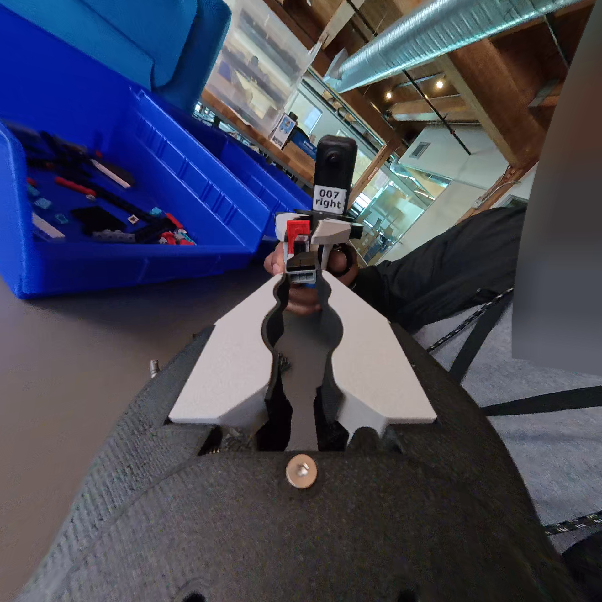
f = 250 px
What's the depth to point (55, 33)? 341 mm
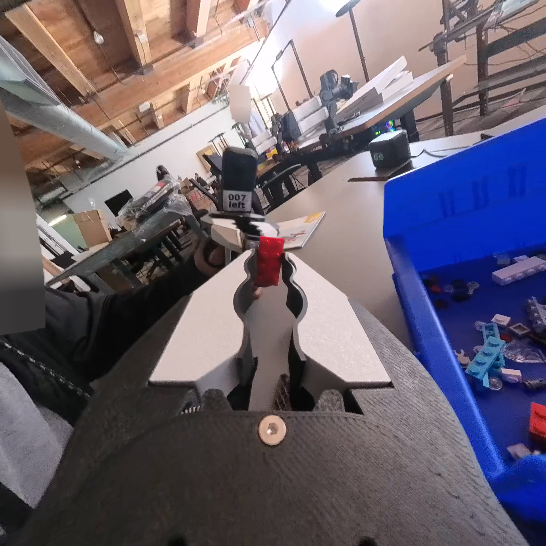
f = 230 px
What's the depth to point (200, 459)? 46 mm
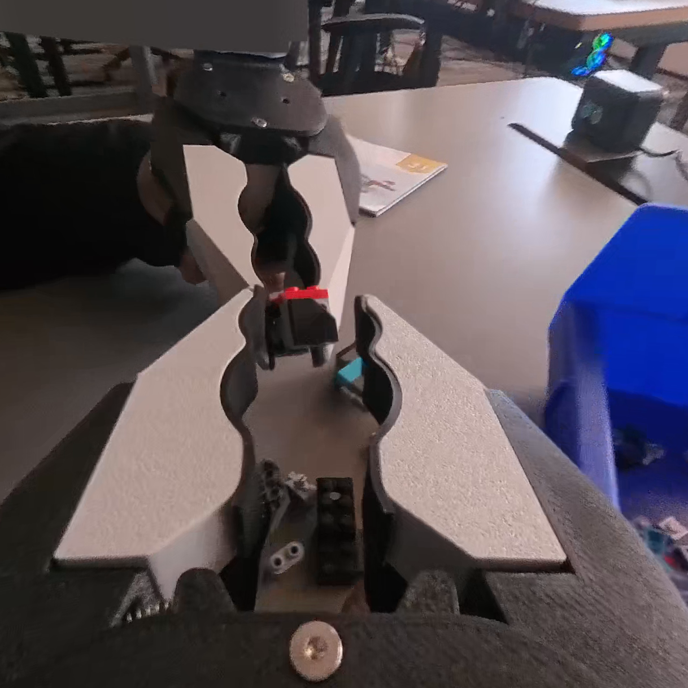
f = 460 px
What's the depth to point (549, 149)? 519 mm
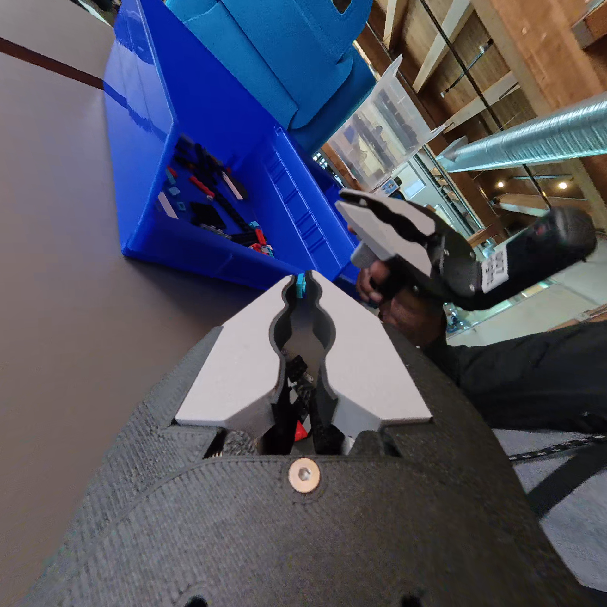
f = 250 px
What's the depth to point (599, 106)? 1879 mm
